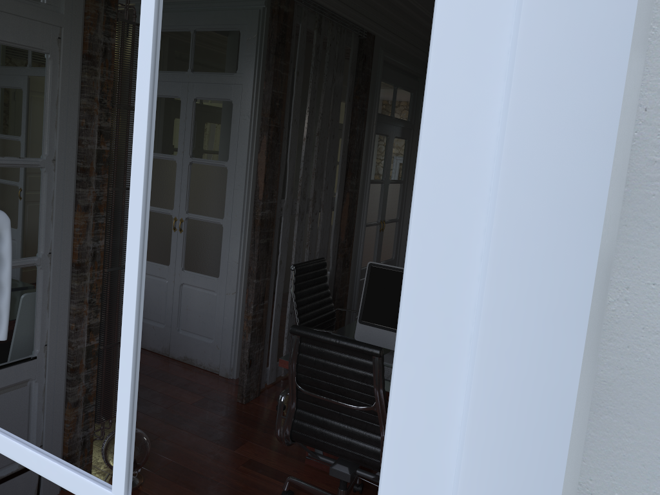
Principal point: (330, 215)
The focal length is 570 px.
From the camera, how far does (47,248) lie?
2534 mm

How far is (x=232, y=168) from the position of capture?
4184 mm

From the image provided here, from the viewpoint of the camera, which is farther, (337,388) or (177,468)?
(177,468)

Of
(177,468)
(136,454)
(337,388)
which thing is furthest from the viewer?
(177,468)

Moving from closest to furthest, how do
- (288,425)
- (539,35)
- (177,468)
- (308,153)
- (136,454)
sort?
(539,35)
(288,425)
(136,454)
(177,468)
(308,153)

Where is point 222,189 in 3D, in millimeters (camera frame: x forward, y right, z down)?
(4260, -806, -197)

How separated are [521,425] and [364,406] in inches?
84.9

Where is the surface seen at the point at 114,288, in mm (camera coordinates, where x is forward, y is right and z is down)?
(2846, -1075, 363)

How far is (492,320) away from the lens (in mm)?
338

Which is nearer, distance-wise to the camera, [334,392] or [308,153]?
[334,392]

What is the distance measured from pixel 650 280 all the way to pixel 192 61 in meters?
4.29

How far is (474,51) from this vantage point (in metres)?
0.35

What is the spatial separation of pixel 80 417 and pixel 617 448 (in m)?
2.89

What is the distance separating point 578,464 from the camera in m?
0.36

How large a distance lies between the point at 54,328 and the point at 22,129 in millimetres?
904

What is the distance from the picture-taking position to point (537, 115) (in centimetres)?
32

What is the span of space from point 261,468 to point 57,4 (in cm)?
253

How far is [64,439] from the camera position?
2763 mm

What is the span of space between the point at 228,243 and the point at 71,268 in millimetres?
1643

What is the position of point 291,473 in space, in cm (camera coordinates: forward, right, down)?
(313, -21, 141)

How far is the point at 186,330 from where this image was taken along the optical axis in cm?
450

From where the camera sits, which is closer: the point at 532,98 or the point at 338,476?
the point at 532,98

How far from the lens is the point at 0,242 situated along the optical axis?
76 cm
